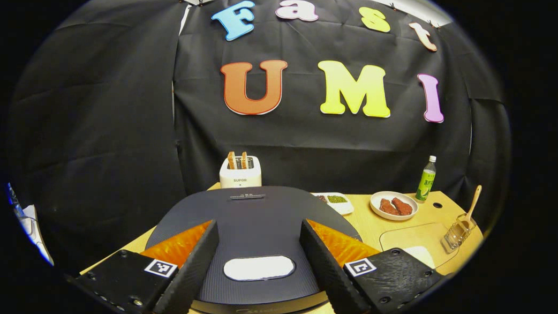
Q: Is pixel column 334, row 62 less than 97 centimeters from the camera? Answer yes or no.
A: yes
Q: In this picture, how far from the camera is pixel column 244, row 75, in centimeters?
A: 70.5 centimeters
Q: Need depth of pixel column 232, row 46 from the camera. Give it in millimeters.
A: 675 millimeters
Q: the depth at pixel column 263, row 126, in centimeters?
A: 74.8 centimeters
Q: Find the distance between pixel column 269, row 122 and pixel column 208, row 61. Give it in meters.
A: 0.496 meters
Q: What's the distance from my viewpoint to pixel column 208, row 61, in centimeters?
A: 69.2 centimeters
